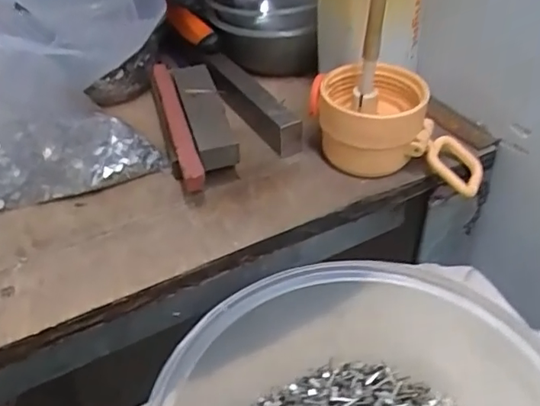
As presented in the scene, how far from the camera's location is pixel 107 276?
290mm

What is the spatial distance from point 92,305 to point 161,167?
113mm

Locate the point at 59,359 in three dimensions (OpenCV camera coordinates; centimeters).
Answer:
(-11.9, 8.8, 30.8)

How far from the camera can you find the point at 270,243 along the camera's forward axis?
1.012 ft

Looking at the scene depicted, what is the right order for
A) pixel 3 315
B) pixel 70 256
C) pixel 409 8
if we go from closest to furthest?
pixel 3 315
pixel 70 256
pixel 409 8

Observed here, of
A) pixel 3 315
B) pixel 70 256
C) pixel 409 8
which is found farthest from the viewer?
pixel 409 8

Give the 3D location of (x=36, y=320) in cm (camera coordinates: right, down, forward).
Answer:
(-11.6, 5.8, 27.1)

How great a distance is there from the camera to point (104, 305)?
0.904 ft

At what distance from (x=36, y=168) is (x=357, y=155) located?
20.0cm

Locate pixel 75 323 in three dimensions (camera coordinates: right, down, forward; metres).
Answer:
(-0.097, 0.060, 0.273)

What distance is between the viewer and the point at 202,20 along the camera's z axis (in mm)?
421

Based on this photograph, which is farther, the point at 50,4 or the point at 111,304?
the point at 50,4

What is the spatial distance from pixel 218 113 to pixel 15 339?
0.623 ft

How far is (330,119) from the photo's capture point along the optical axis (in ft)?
1.061

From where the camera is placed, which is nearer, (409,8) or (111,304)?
(111,304)

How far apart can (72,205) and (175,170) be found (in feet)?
0.218

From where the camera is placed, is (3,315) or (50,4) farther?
(50,4)

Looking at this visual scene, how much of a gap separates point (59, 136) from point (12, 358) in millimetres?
149

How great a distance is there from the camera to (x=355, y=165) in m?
0.335

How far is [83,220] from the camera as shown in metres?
0.326

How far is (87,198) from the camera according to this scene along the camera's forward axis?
33.9 centimetres

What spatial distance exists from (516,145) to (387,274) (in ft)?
0.589

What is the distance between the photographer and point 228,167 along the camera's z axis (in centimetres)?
34.2
